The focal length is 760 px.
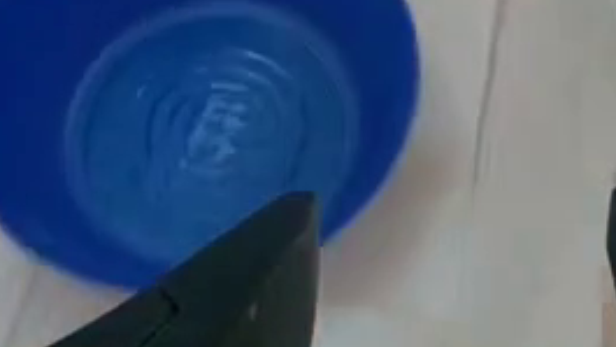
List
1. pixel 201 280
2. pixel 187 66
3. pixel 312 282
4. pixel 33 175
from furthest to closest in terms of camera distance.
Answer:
pixel 187 66 > pixel 33 175 > pixel 312 282 > pixel 201 280

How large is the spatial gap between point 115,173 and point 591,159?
0.487 ft

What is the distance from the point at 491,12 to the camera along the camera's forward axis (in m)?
0.254

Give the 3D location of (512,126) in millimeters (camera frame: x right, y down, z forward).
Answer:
(67, -15, 239)

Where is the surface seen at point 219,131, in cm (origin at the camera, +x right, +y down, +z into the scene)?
(-2.7, -1.3, 23.9)

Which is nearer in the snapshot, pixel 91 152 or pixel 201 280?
pixel 201 280

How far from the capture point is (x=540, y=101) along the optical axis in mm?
242

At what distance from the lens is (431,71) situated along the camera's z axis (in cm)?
24.8

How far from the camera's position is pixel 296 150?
0.235m

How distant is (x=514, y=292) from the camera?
0.221 meters

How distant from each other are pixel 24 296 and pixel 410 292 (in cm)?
11.0

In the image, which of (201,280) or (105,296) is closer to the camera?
(201,280)

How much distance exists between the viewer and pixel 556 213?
228 millimetres

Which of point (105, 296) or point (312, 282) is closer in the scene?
point (312, 282)

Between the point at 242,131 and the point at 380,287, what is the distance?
0.209ft

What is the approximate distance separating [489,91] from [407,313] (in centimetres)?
7.7

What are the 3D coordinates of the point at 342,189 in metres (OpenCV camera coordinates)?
(0.011, 0.005, 0.223)

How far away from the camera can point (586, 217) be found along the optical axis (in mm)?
227

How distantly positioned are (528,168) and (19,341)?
6.16 inches

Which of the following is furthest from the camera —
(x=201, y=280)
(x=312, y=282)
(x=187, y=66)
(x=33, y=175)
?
(x=187, y=66)

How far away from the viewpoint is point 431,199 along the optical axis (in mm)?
232

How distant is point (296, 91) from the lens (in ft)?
0.791
